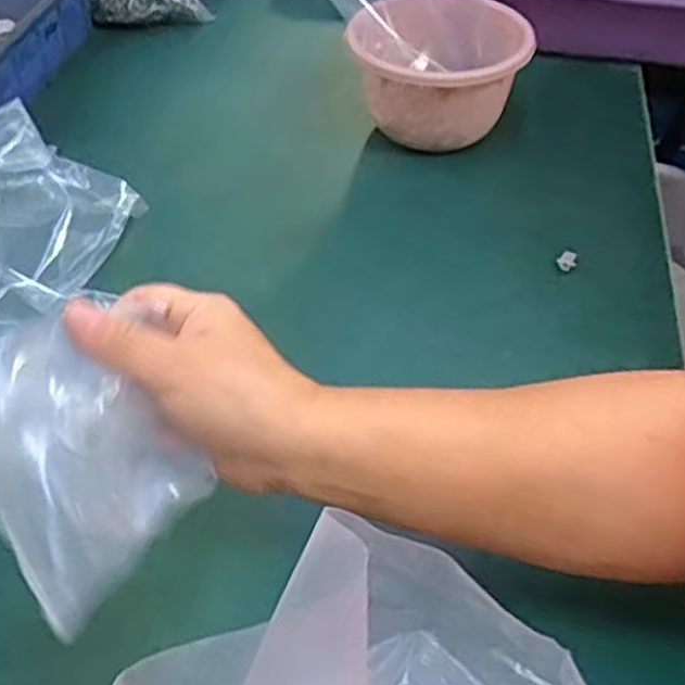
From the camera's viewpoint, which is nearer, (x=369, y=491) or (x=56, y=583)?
(x=56, y=583)

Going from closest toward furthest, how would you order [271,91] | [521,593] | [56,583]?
[56,583], [521,593], [271,91]

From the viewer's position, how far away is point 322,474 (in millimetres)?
347

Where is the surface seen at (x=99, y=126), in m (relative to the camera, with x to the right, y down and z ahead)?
(-0.222, -0.198, 0.737)

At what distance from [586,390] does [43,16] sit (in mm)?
647

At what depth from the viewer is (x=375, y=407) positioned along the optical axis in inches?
13.78

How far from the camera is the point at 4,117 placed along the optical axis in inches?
22.67

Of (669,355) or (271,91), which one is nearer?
(669,355)

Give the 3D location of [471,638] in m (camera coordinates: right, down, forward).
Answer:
(0.037, 0.085, 0.238)

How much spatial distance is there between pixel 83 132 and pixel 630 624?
1.964 ft

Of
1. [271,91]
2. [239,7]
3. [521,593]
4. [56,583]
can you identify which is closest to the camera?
[56,583]

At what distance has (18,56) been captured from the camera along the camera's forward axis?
71.5cm

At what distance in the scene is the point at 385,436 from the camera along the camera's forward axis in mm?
344

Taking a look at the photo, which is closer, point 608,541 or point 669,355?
point 608,541

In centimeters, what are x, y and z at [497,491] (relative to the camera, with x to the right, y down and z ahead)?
(6.5, 6.2, 34.2)

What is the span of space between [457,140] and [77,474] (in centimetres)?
46.0

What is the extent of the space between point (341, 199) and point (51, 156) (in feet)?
0.727

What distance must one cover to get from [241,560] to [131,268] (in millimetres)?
270

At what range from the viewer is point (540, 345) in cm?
53.3

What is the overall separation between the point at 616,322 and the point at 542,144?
0.735 ft

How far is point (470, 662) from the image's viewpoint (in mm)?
237

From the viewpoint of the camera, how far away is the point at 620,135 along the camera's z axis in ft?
2.359

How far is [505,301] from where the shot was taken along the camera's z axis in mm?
559
